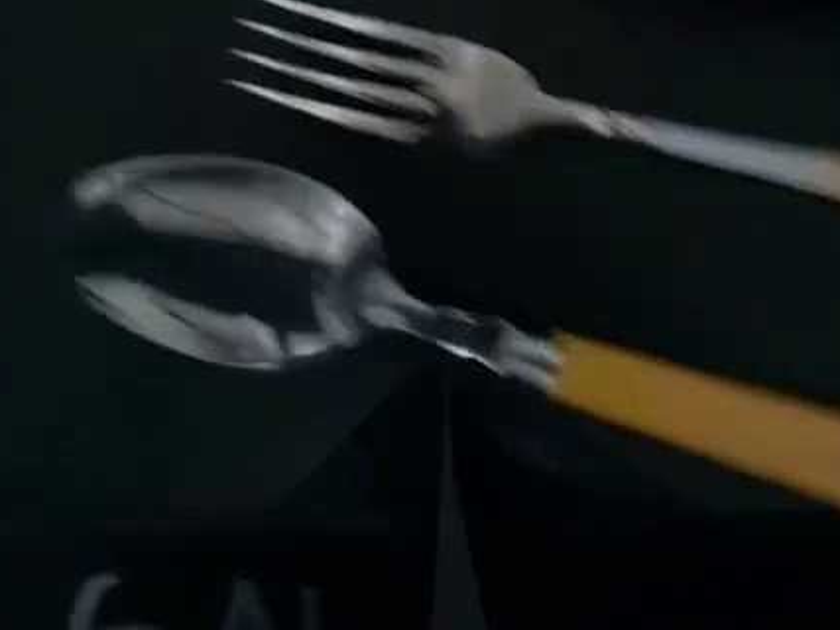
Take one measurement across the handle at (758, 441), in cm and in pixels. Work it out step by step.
Physical span: about 2.3 cm
Endpoints: (749, 474), (773, 392)
Span in the image = sqrt((773 - 749)^2 + (474 - 392)^2) = 85 px
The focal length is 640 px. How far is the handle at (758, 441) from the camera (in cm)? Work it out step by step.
Distance from the camera = focal length * physical span / span in the image = 640 * 2.3 / 85 = 17.3 cm
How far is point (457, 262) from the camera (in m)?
0.15
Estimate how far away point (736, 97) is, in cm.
14.7
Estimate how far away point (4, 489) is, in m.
0.16
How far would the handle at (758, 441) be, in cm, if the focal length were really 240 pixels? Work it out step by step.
Distance from the camera = focal length * physical span / span in the image = 240 * 2.3 / 85 = 6.5 cm
